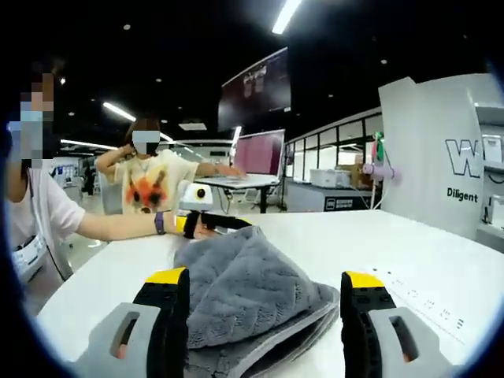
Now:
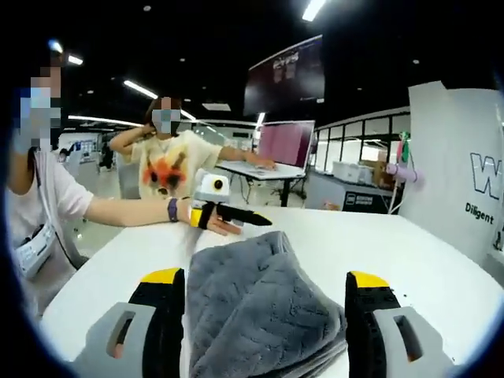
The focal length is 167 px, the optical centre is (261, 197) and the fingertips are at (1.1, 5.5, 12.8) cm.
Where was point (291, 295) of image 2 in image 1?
[261, 262]
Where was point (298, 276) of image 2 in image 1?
[268, 248]
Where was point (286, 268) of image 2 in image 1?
[257, 244]
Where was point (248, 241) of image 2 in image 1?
[226, 235]
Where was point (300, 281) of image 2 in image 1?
[269, 251]
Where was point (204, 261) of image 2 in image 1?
[187, 254]
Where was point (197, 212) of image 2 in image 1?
[182, 219]
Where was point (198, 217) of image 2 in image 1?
[182, 223]
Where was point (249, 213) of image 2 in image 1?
[231, 219]
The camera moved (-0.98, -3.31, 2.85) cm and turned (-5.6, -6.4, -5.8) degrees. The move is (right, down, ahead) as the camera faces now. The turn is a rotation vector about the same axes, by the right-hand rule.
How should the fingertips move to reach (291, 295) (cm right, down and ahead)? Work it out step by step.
Match in image 1: (261, 262)
Lens distortion: too large to triangulate
Estimated depth ≈ 12.6 cm
Right of the camera ≈ 2.6 cm
Down from the camera ≈ 8.5 cm
From the fingertips = (right, down, depth) − fingertips = (2.6, 8.5, 12.6) − (1.1, 5.5, 12.8) = (1.5, 3.0, -0.2) cm
If I closed now, would that point be between the fingertips? no
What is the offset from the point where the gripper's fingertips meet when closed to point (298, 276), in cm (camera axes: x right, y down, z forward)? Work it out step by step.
Match in image 1: (268, 248)
Lens distortion: too large to triangulate
Estimated depth ≈ 14.1 cm
Right of the camera ≈ 3.4 cm
Down from the camera ≈ 7.4 cm
From the fingertips = (right, down, depth) − fingertips = (3.4, 7.4, 14.1) − (1.1, 5.5, 12.8) = (2.3, 1.9, 1.3) cm
If I closed now, would that point be between the fingertips? no
